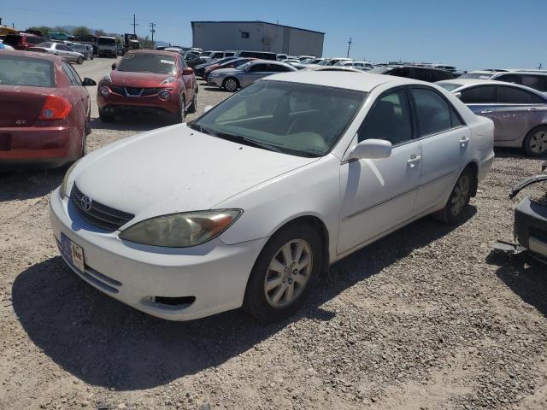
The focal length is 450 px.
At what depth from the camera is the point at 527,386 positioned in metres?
2.58

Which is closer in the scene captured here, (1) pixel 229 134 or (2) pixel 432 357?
(2) pixel 432 357

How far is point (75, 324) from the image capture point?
9.23 feet

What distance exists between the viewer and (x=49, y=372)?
2.42 m

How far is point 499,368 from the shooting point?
271cm

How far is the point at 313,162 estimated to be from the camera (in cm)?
299

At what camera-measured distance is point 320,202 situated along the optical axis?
291 centimetres

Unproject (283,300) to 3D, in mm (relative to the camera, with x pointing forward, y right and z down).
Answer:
(2963, 65, 630)

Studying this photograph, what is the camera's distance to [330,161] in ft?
10.0

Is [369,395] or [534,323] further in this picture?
[534,323]

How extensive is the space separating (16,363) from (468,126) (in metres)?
4.42

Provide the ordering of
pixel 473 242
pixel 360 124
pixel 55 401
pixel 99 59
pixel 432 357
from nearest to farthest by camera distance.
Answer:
pixel 55 401, pixel 432 357, pixel 360 124, pixel 473 242, pixel 99 59

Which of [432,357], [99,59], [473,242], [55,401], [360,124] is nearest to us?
[55,401]

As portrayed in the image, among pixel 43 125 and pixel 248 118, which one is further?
pixel 43 125

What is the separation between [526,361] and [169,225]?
2337 millimetres

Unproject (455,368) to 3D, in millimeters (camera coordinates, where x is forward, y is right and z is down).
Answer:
(2693, 1092, 984)

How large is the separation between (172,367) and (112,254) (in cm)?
72

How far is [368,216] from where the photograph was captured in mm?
3375

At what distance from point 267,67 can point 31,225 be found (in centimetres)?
1713

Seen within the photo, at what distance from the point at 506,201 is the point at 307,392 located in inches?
185

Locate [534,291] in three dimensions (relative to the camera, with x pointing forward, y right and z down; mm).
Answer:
(3631, 2117, 703)

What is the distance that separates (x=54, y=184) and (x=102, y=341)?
326cm

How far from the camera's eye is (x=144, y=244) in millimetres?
2447
